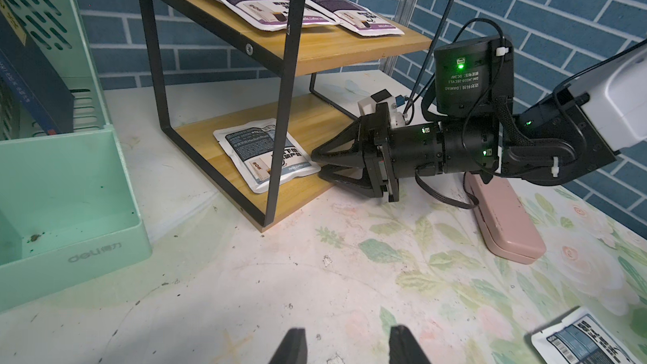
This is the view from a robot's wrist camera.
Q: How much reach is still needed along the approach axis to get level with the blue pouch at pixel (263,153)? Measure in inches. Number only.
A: 10
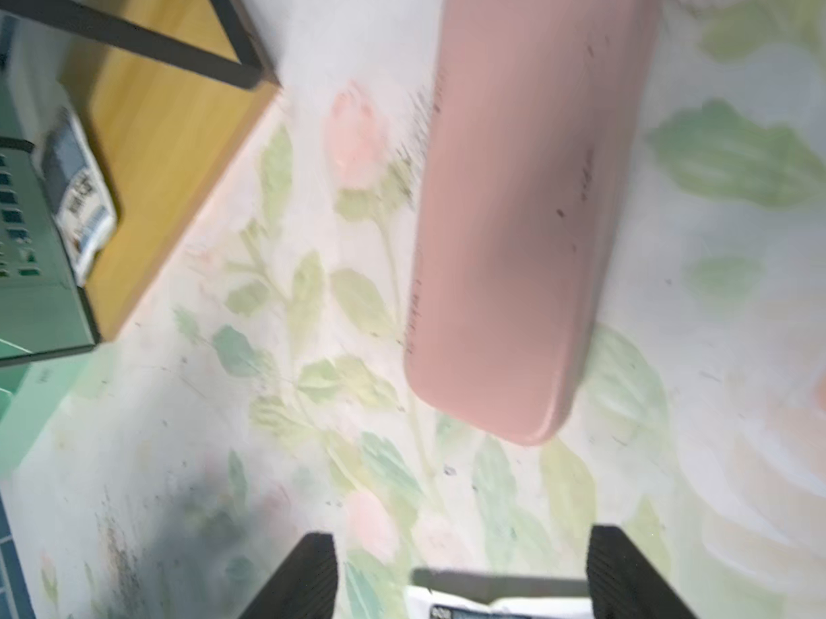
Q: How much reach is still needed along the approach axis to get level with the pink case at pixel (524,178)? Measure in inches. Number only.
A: 3
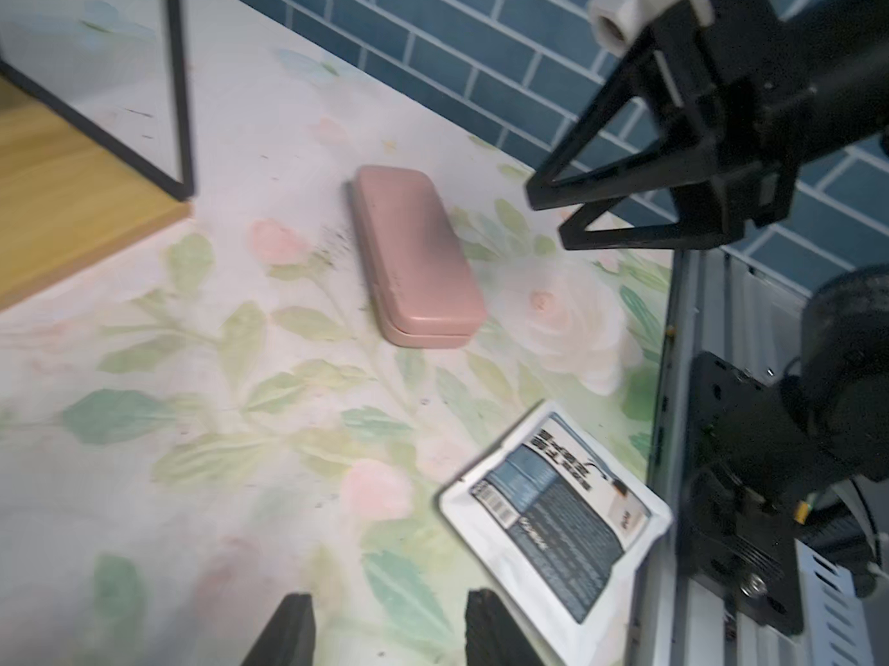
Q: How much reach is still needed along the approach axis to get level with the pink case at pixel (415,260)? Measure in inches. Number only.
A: 9
